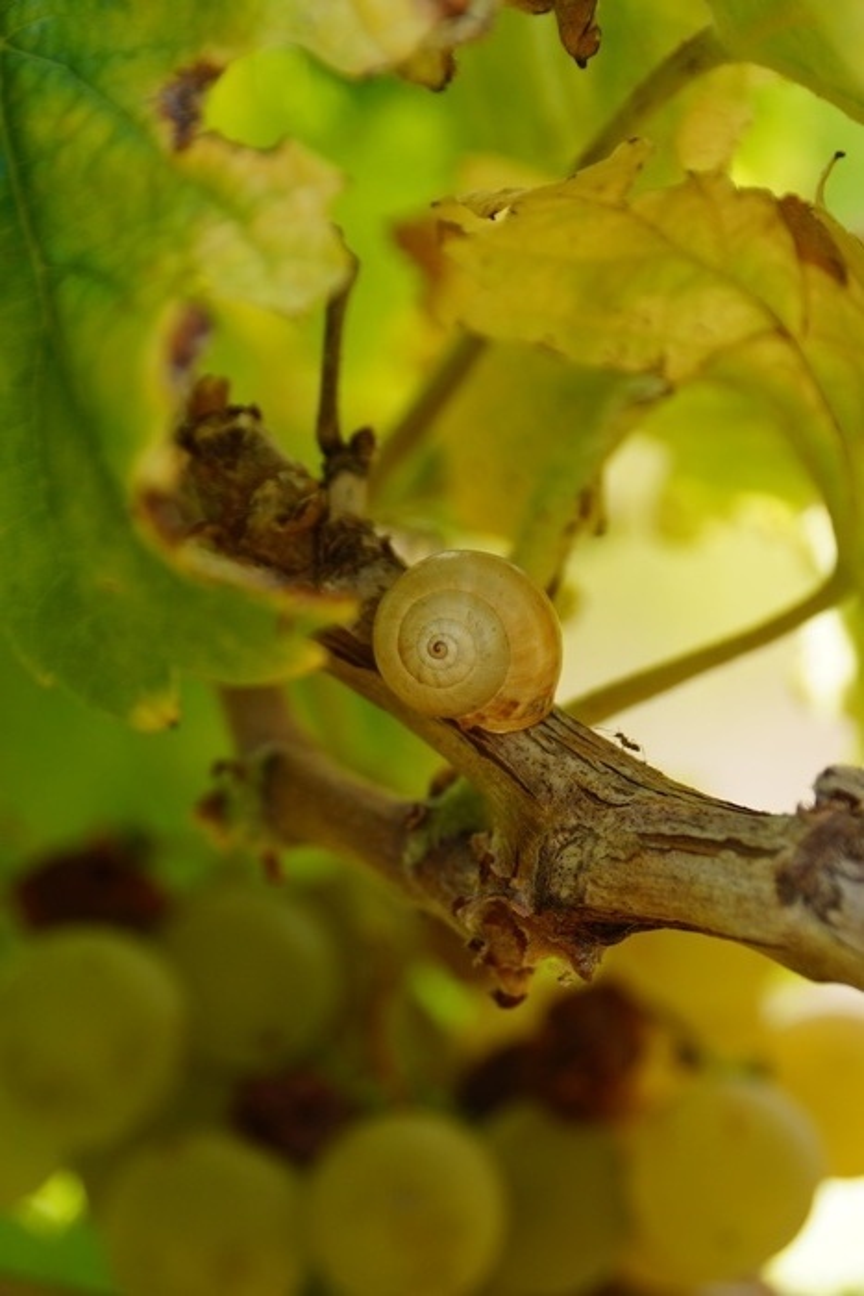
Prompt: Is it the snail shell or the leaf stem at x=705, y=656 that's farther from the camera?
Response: The leaf stem

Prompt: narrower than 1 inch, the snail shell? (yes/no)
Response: Yes

